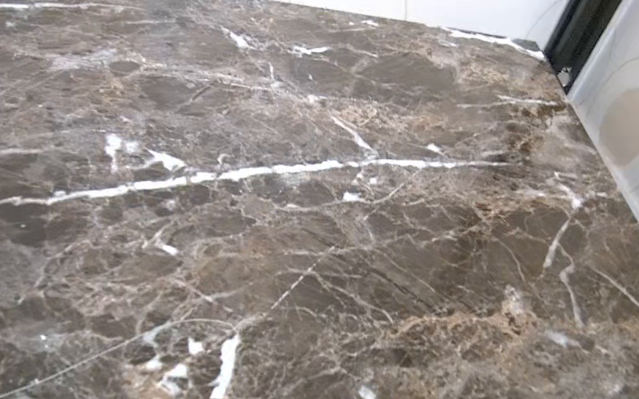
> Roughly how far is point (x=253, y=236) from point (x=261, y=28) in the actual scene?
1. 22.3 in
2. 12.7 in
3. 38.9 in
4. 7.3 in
4.
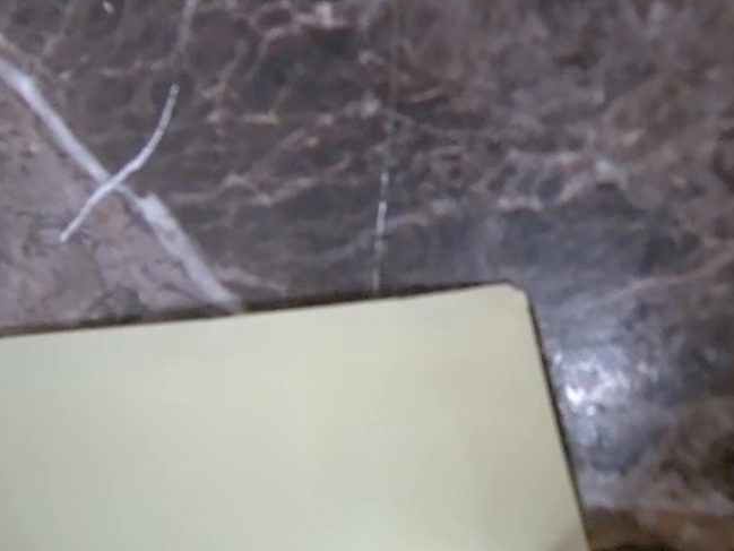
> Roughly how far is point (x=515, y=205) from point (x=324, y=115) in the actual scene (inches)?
1.0 in
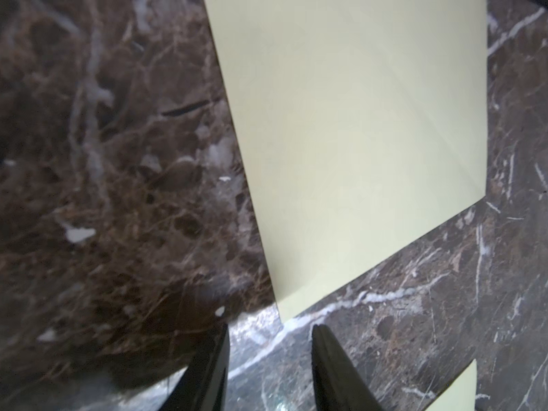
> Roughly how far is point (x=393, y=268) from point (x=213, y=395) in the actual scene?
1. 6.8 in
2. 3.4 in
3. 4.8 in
3.
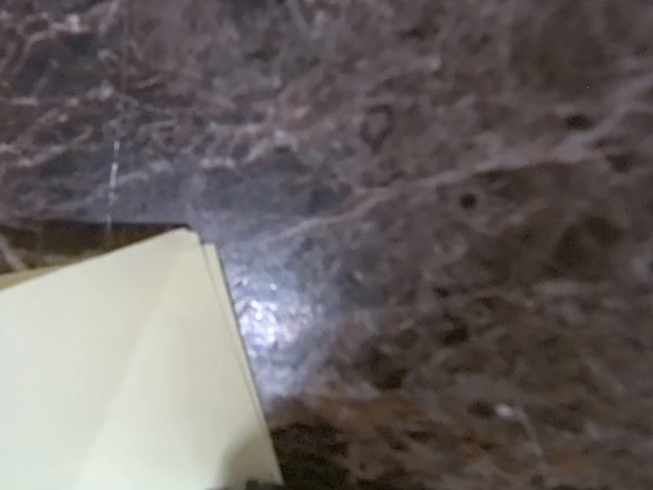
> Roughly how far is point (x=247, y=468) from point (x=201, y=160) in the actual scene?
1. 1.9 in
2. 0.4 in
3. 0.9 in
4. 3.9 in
1.
